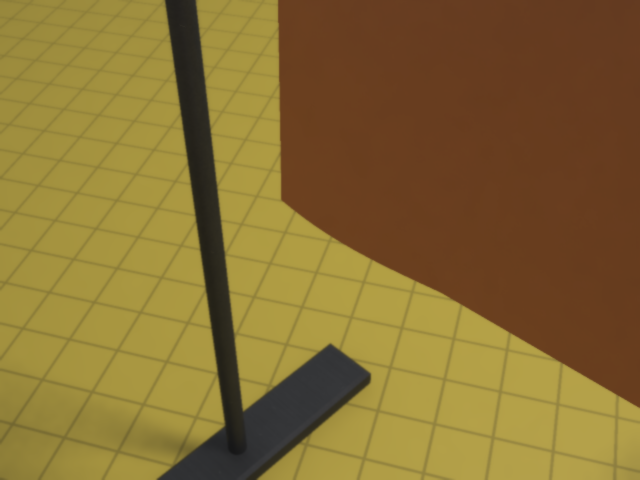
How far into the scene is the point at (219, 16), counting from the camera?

755 millimeters

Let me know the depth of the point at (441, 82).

174 millimeters

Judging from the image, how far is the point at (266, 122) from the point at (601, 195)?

485 millimeters

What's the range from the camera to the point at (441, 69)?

172 millimeters

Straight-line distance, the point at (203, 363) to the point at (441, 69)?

317 millimeters

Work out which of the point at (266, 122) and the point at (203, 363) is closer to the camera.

the point at (203, 363)

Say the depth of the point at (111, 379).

451 millimeters

